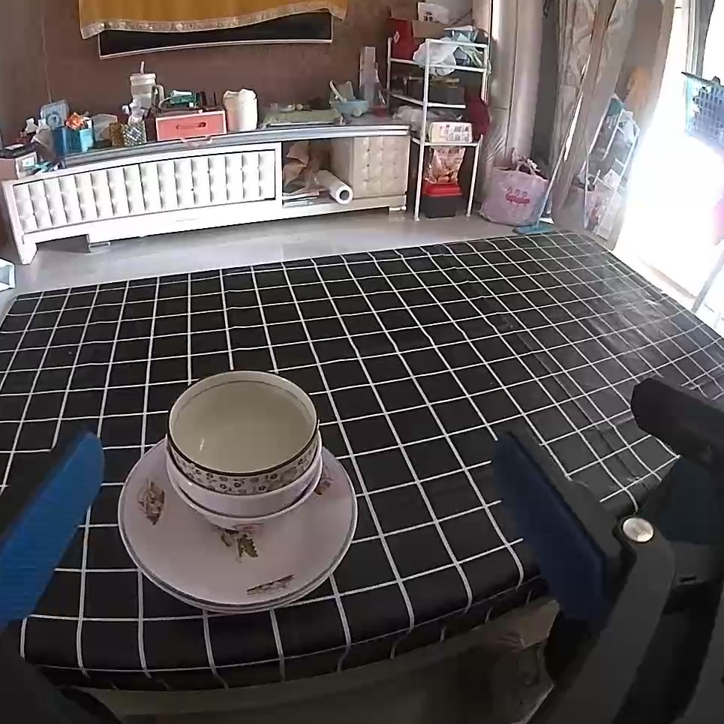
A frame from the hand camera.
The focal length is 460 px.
**Quick one: depth of the pictured plate seen at (252, 569)? Use a full sentence.**
The camera sees the pictured plate seen at (252, 569) at a depth of 295 millimeters.

**Any idea how wide the large bowl seen at (240, 430) is? Use a full sentence.**
The real width of the large bowl seen at (240, 430) is roughly 101 millimeters.

**Q: distance between the plain small bowl seen at (227, 521) and the pictured plate seen at (252, 569)? Use a full sentence.**
The real-world distance between the plain small bowl seen at (227, 521) and the pictured plate seen at (252, 569) is approximately 52 millimeters.

